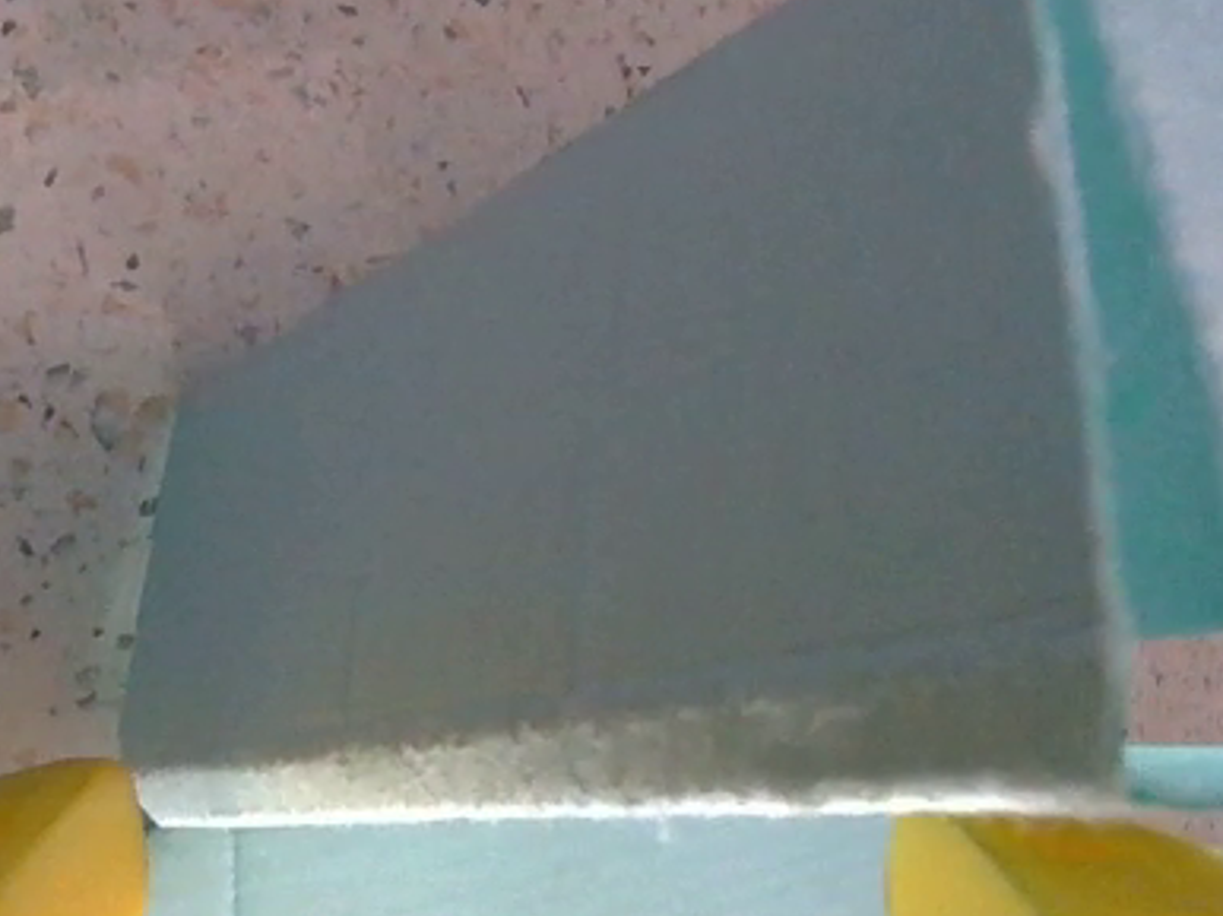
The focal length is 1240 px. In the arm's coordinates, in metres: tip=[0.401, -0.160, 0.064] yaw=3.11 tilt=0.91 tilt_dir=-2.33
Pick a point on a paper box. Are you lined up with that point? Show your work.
Paper box: at (689, 483)
Spot straight below the gripper: (199, 756)
Error right in the picture: about -0.011 m (measured in the arm's xy plane; from this camera angle, the point appears right of the landing spot)
Error up in the picture: about 0.025 m
Picture right, in the arm's axes = (cos(yaw), sin(yaw)) = (cos(3.11), sin(3.11)) = (-1.000, 0.032)
Picture up, in the arm's axes = (-sin(yaw), cos(yaw)) = (-0.032, -1.000)
Move = error right * picture right + error up * picture up = -0.011 * (-1.000, 0.032) + 0.025 * (-0.032, -1.000) = (0.010, -0.025) m
New position = tip + move = (0.401, -0.160) + (0.010, -0.025) = (0.411, -0.185) m
Distance to move = sqrt(0.010^2 + (-0.025)^2) = 0.027 m
Lined up (within 0.02 m)? 0.027 >= 0.02, so no
